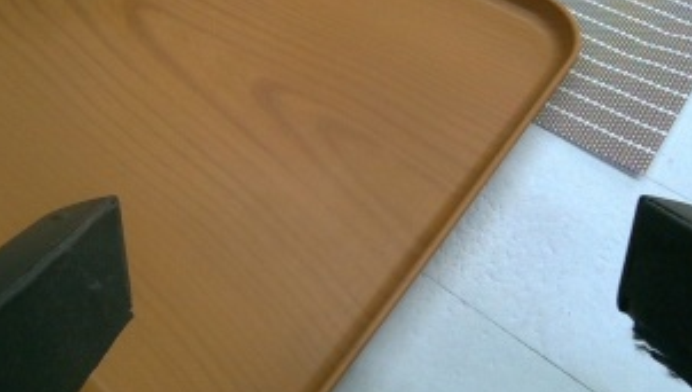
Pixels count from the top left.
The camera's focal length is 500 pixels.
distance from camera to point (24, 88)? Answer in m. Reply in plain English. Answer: The estimated depth of point (24, 88) from the camera is 0.238 meters.
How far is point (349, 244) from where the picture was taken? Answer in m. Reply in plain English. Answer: Point (349, 244) sits 0.196 meters from the camera.
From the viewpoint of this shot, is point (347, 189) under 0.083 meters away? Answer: No.
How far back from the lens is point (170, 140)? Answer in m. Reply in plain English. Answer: Point (170, 140) is at a depth of 0.221 meters.
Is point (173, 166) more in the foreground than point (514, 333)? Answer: No.
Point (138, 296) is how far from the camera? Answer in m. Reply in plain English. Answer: Point (138, 296) is at a depth of 0.188 meters.
